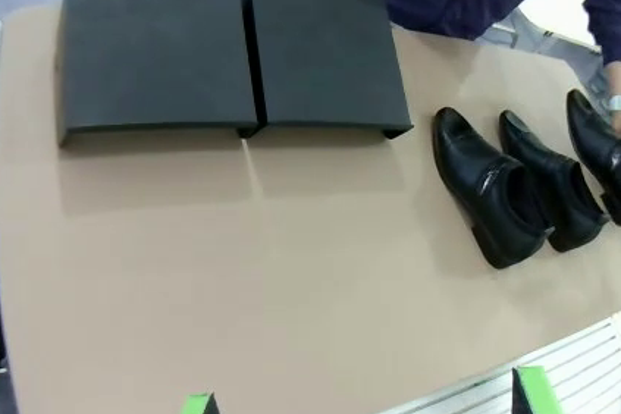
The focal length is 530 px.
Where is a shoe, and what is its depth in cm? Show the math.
Position in the image: (489, 182)
Edges: (457, 198), (520, 163)
Span in pixels = √((520 − 457)² + (198 − 163)²) = 72 px
Physical span ≈ 10.4 cm
Depth = focal length × physical span / span in pixels = 530 × 10.4 / 72 = 76.6 cm
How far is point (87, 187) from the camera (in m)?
0.516
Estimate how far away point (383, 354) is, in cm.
61.0
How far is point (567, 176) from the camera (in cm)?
80.7
